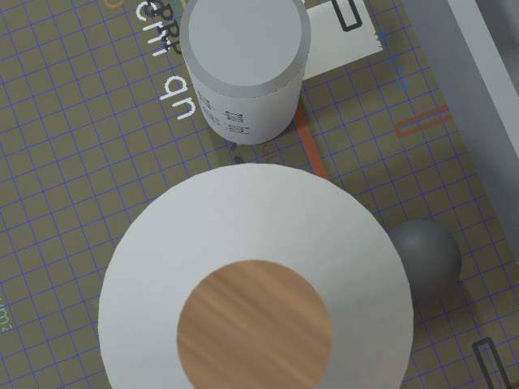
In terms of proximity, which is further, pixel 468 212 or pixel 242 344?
pixel 468 212

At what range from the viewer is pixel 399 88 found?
496 millimetres

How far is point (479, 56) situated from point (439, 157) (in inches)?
3.30

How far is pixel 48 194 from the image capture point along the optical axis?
490mm

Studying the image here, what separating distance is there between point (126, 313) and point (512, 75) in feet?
1.066

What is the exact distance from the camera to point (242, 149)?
49.3cm

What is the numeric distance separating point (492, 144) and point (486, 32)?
0.056 metres

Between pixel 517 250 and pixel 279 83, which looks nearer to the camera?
pixel 279 83

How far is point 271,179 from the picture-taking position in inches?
9.71

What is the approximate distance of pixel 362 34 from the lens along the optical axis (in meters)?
0.499

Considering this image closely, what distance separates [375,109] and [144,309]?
11.68 inches

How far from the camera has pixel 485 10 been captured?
497mm

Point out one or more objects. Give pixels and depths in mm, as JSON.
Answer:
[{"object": "can", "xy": [246, 63], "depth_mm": 361}, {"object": "bottle", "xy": [255, 299], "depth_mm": 176}]

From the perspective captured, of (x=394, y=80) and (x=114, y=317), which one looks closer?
(x=114, y=317)

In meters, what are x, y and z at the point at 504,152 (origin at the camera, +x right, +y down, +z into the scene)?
(0.117, -0.020, 0.433)

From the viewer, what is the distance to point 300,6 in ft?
1.197

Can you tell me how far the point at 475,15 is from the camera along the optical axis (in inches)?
16.65

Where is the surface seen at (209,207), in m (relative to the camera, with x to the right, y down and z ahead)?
(-0.013, 0.003, 0.234)
